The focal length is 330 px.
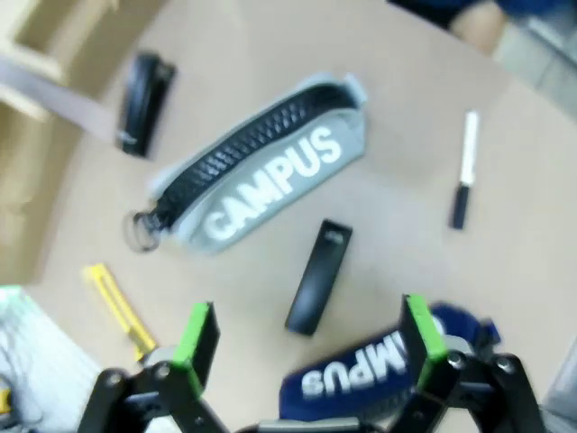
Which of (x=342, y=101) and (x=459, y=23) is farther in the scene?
(x=459, y=23)

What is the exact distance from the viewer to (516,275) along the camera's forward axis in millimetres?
304

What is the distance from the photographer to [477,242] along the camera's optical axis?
0.313 metres

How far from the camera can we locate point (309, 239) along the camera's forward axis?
335mm

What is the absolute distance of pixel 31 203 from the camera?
32.0 centimetres

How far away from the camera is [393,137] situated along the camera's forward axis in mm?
331

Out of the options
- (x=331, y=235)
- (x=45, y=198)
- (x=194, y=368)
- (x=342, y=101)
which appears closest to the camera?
(x=194, y=368)

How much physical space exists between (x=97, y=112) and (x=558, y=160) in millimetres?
604

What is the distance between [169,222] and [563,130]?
1.569ft

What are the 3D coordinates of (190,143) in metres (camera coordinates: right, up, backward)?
(-0.112, 0.091, -0.356)

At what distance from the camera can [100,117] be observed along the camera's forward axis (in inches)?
14.75

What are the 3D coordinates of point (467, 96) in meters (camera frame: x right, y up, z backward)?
(0.209, 0.148, -0.324)

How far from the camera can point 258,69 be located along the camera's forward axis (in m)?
0.353

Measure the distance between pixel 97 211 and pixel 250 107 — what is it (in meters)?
0.230

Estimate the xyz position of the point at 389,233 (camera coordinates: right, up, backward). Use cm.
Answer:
(10.3, -1.0, -32.6)

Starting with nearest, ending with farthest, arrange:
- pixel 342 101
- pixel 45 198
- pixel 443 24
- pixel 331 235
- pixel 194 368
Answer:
pixel 194 368 → pixel 342 101 → pixel 331 235 → pixel 45 198 → pixel 443 24

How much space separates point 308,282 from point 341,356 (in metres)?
0.088

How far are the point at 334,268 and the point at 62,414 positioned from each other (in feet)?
2.282

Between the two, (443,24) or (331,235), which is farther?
(443,24)

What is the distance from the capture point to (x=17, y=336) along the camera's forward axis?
53.6 centimetres

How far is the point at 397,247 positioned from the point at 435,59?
0.752 ft

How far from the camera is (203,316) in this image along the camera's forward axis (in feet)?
0.409
